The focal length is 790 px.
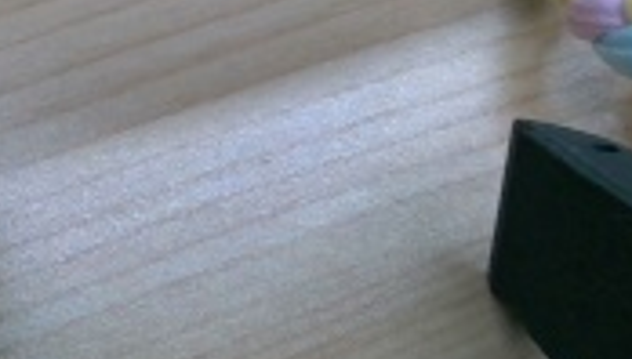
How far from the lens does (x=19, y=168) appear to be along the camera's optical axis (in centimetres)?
10.5

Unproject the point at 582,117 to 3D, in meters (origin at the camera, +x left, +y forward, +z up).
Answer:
(-0.038, 0.126, 0.009)

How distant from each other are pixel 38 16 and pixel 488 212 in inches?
2.84

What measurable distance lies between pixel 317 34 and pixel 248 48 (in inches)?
0.44

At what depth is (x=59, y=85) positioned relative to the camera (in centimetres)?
11.2

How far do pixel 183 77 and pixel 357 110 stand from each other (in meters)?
0.026

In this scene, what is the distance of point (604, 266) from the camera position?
84 mm

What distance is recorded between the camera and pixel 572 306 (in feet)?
0.289

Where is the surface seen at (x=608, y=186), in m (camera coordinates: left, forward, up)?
(-0.027, 0.083, 0.000)

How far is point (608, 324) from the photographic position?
84 millimetres

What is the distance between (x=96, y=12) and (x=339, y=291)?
0.183ft

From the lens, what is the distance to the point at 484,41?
0.425 feet

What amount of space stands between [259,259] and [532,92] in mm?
50

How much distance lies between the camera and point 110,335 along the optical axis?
9.9cm

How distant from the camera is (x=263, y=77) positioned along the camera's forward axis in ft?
0.390

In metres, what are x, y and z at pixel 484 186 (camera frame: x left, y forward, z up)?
(-0.023, 0.118, -0.001)

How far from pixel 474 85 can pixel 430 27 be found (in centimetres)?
1.2

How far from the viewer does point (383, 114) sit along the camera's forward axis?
0.394 ft
